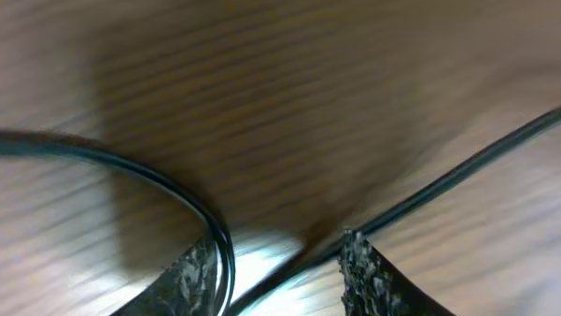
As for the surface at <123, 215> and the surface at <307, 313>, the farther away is the surface at <307, 313>.
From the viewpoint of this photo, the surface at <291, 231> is 0.102 metres away.
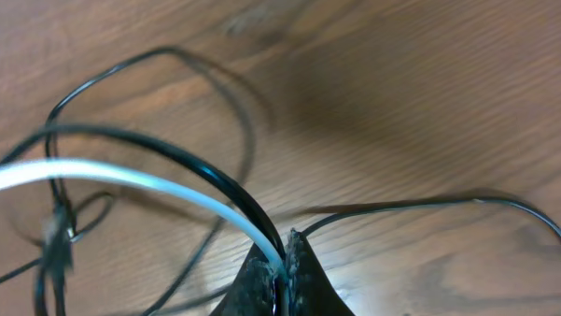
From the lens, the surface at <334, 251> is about 0.224 metres away.
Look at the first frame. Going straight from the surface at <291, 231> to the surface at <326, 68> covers 0.053 metres.
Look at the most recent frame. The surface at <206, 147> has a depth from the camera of 0.238 metres.
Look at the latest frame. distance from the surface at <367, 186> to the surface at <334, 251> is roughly 0.054 metres
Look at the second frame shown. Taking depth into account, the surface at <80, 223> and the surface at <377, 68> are 0.268 metres apart.
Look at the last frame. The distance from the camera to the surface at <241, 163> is 0.235 metres.
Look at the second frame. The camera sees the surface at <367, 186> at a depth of 0.225 metres.
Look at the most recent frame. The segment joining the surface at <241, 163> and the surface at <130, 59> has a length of 0.129 metres.
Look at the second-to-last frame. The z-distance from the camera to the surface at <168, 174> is 0.090 metres.
